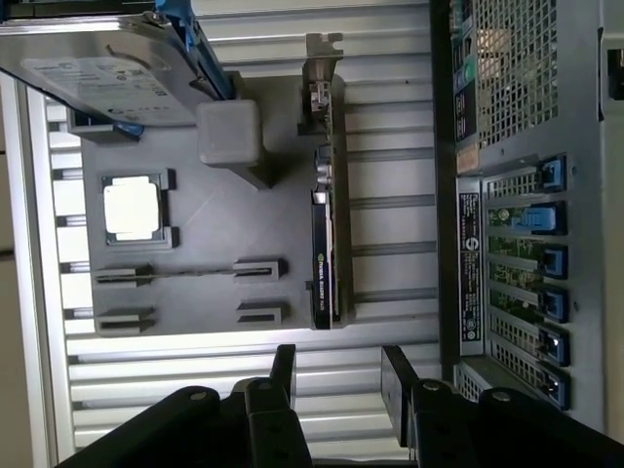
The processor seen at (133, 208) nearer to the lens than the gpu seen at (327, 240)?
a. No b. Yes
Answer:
a.
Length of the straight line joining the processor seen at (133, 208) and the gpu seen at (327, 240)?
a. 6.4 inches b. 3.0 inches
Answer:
a.
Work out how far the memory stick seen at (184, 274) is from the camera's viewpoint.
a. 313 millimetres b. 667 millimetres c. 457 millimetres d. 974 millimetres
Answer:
a.
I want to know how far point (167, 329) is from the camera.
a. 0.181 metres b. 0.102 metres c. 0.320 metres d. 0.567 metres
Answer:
c.
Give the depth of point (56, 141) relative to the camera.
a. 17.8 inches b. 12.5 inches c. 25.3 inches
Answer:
b.
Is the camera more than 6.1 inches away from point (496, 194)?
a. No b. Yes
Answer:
b.
